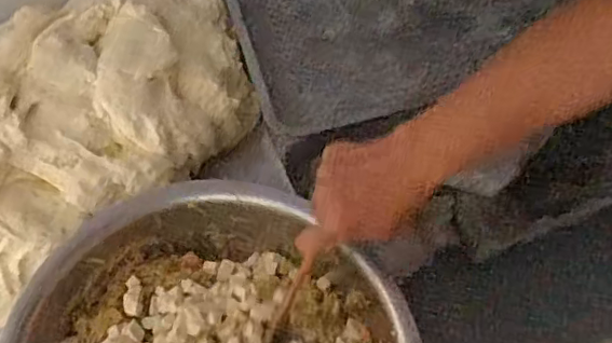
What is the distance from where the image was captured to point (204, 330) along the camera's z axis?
60.2 centimetres

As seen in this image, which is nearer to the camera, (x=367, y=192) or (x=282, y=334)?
(x=367, y=192)

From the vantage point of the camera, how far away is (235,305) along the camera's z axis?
627 mm

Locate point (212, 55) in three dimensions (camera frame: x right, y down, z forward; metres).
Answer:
(-0.126, -0.154, 0.803)

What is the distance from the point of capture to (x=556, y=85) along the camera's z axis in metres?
0.452

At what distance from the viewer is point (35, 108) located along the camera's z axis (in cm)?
68.9

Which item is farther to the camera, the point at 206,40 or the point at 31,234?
the point at 206,40

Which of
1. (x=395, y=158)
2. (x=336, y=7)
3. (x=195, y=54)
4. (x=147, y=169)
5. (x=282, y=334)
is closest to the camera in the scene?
(x=395, y=158)

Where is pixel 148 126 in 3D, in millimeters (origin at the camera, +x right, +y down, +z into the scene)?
(-190, -54, 721)

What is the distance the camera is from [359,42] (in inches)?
34.46

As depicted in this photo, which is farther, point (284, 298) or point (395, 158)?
point (284, 298)

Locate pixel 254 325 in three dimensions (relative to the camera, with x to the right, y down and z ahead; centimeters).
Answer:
(-5.2, 15.1, 60.8)

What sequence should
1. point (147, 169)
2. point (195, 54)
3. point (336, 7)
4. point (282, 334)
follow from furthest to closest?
point (336, 7) → point (195, 54) → point (147, 169) → point (282, 334)

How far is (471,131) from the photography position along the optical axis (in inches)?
19.12

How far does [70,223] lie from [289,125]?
0.306m

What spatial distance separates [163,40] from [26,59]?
6.68 inches

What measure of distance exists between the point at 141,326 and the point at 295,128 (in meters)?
0.325

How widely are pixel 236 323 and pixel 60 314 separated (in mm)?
184

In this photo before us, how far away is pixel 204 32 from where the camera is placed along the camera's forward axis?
81.4 cm

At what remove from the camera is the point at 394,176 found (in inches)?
20.44

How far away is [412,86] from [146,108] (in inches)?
14.21

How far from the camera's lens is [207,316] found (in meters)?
0.608

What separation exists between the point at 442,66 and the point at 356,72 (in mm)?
115
